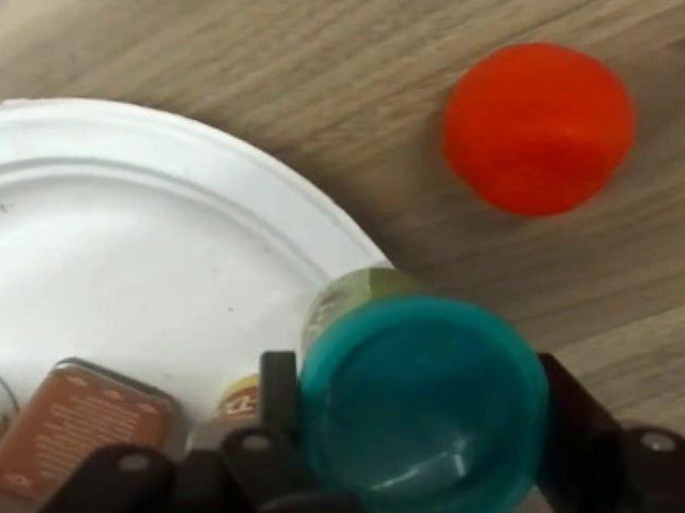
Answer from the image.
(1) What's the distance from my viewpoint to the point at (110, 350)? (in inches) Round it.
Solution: 10 inches.
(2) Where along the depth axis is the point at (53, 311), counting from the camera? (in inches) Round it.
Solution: 10 inches.
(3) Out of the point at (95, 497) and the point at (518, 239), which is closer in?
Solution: The point at (95, 497).
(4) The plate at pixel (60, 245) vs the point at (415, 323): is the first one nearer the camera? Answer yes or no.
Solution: No.
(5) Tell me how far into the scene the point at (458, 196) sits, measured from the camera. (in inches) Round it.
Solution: 9 inches.
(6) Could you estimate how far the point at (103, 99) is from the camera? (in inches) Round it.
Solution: 9 inches.
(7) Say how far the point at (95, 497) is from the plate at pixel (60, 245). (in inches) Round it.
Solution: 6 inches.
